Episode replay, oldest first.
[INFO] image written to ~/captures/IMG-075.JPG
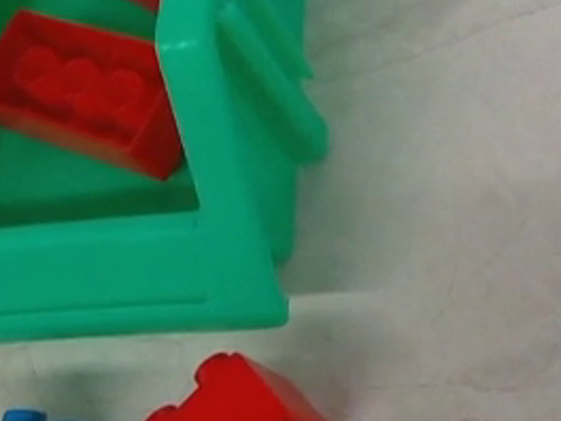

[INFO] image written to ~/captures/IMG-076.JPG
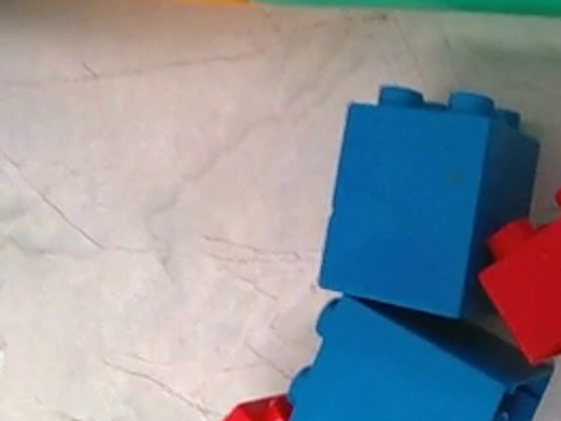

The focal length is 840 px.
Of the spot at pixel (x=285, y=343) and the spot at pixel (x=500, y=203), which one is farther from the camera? spot at pixel (x=285, y=343)
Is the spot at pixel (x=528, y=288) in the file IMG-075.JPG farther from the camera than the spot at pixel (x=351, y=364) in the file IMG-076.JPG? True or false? True
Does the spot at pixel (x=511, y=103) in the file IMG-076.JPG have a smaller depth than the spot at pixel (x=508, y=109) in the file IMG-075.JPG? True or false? True
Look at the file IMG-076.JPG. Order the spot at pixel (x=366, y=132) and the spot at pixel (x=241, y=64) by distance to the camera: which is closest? spot at pixel (x=366, y=132)
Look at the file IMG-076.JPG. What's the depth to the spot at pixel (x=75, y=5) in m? 0.264
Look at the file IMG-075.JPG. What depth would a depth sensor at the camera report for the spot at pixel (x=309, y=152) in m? 0.221
